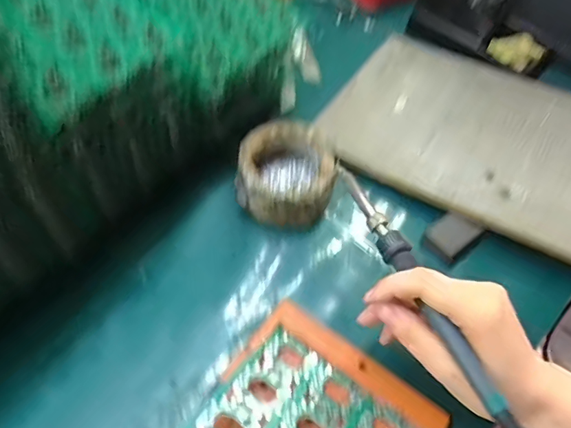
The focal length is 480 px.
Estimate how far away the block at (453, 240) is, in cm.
40.8
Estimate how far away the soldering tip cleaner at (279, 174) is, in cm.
42.3
